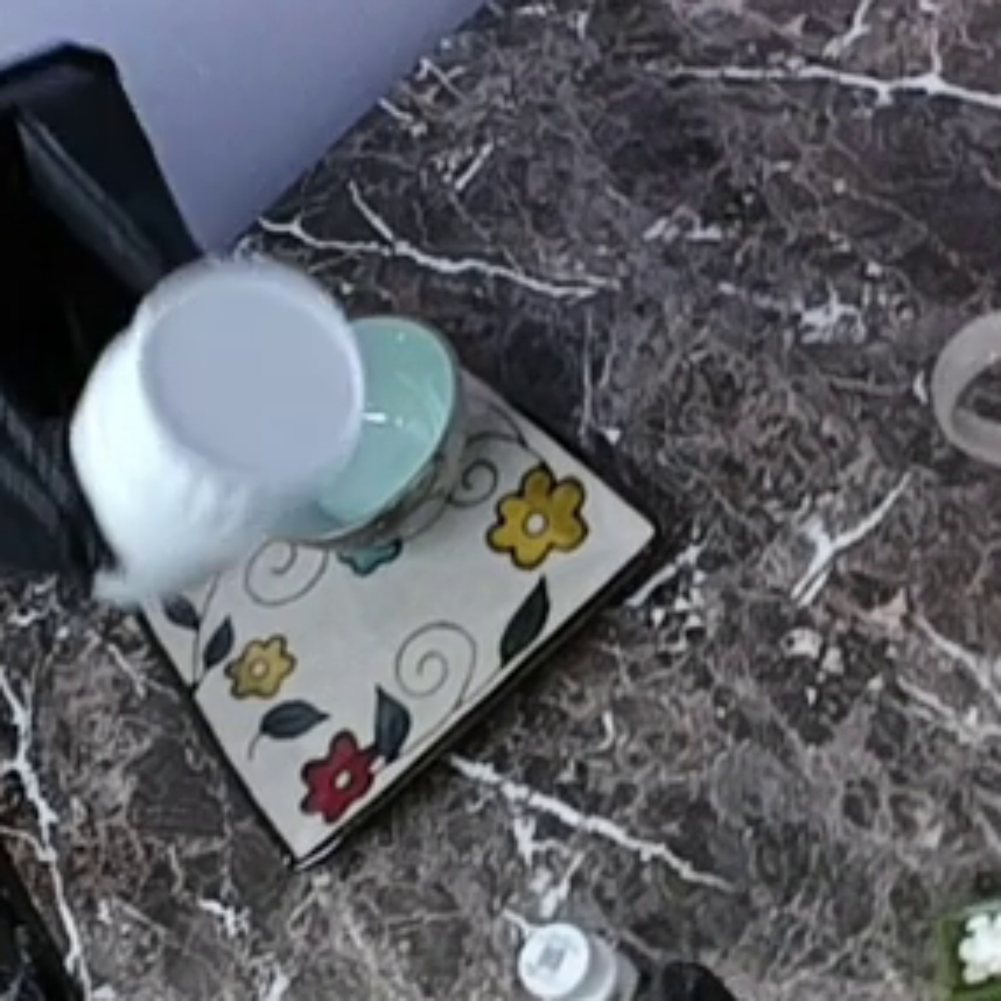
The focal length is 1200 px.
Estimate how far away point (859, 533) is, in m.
0.442
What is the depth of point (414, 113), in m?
0.777
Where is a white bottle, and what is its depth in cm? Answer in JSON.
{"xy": [572, 974], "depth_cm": 35.1}
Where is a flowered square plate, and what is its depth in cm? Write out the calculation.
Pixel: (330, 670)
Edges: (221, 748), (564, 449)
Span in the image = √((564 − 221)² + (748 − 449)²) = 455 px
Real span ≈ 20.3 cm
Distance = focal length × real span ÷ span in the image = 1200 × 20.3 ÷ 455 = 53.5 cm
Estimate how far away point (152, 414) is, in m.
0.134
